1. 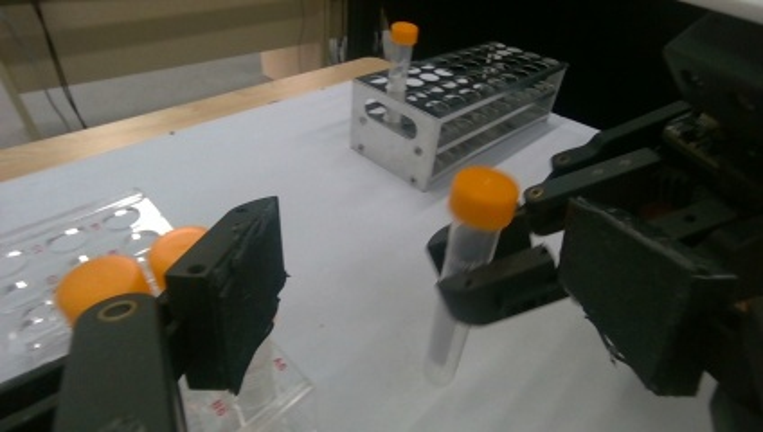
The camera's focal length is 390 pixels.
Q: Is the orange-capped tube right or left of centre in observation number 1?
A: Left
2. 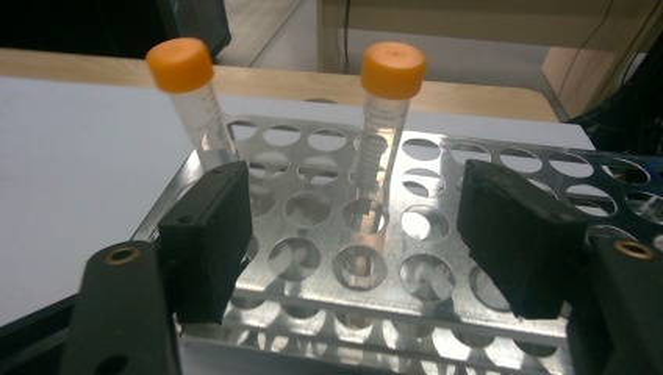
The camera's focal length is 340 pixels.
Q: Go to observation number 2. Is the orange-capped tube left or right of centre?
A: Left
